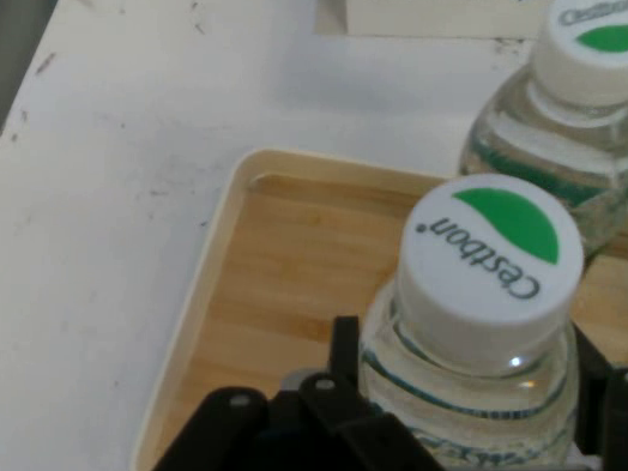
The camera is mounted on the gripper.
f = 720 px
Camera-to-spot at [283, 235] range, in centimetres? The spot at [283, 235] sits 38.5 cm from the camera.
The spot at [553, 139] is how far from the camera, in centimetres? The spot at [553, 139] lies at roughly 21.7 cm from the camera.
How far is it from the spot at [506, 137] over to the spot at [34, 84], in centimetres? Between the spot at [506, 137] and the spot at [34, 84], the distance is 32.5 cm.
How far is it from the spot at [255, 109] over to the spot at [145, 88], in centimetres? The vector from the spot at [255, 109] to the spot at [145, 88] has a length of 7.1 cm.
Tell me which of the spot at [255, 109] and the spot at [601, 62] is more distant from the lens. Ranking the spot at [255, 109] and the spot at [601, 62] by depth, the farther comes out as the spot at [255, 109].
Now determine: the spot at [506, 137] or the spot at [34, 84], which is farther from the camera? Of the spot at [506, 137] and the spot at [34, 84], the one with the larger depth is the spot at [34, 84].
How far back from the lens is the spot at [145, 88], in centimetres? By my estimate, the spot at [145, 88] is 44.0 cm from the camera.
